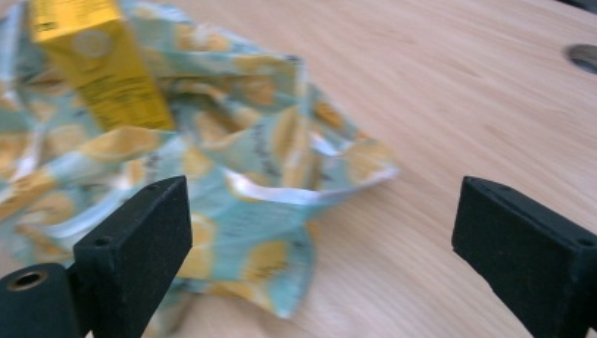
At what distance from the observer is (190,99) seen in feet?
0.84

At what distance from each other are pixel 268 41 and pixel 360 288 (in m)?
0.25

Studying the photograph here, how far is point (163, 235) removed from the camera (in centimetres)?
8.0

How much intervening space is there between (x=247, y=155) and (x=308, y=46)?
0.17 m

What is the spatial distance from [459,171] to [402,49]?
0.15 meters

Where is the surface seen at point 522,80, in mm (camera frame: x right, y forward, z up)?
(204, 292, 81)

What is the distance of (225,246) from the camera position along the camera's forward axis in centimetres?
16.5

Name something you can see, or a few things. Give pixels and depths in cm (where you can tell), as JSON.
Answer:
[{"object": "cloth", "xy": [278, 193]}, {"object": "box", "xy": [100, 60], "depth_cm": 16.8}]

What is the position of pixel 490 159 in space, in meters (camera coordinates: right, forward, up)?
(0.144, 0.240, 0.007)

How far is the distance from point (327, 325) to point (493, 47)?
0.31 metres

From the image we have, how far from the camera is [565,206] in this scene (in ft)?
0.71

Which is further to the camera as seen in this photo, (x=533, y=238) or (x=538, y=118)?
(x=538, y=118)

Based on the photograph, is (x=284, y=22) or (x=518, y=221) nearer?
(x=518, y=221)

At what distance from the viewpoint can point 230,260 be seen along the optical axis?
166 mm

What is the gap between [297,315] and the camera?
17.8 centimetres

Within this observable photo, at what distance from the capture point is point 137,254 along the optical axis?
6.8 cm

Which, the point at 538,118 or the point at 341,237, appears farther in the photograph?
the point at 538,118

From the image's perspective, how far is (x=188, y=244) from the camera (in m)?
0.10
